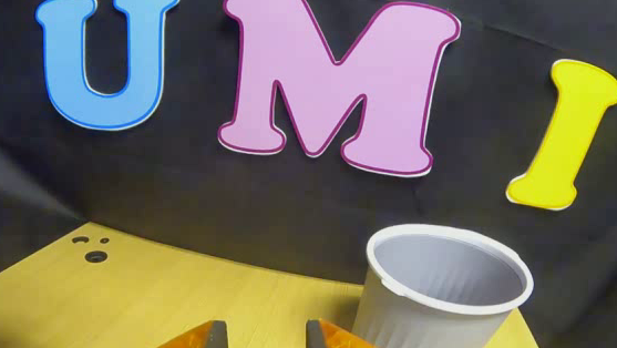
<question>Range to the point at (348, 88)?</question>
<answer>about 49.1 cm</answer>
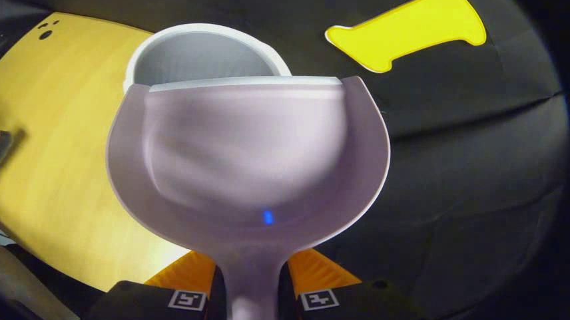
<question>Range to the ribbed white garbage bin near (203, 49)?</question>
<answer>about 28.0 cm</answer>
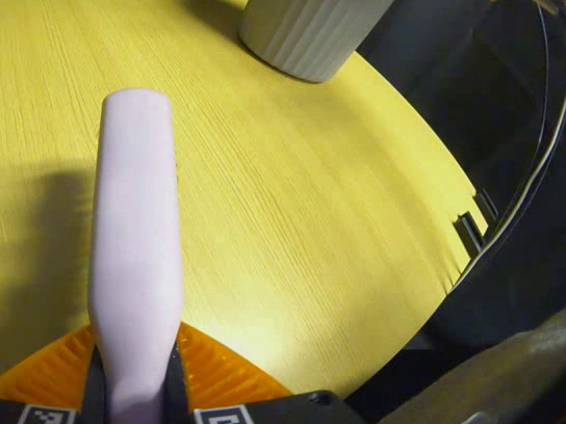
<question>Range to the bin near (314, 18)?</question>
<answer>about 37.7 cm</answer>
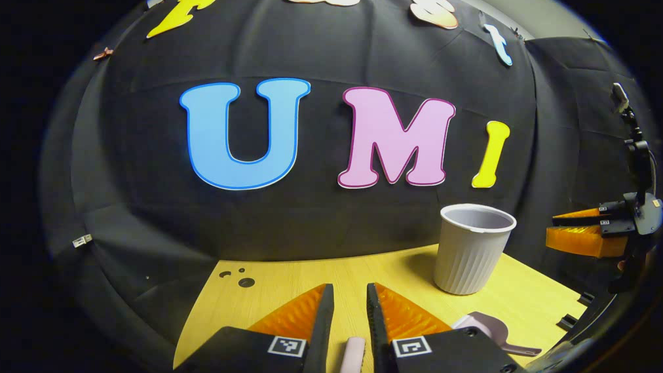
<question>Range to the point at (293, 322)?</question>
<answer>about 8.1 cm</answer>
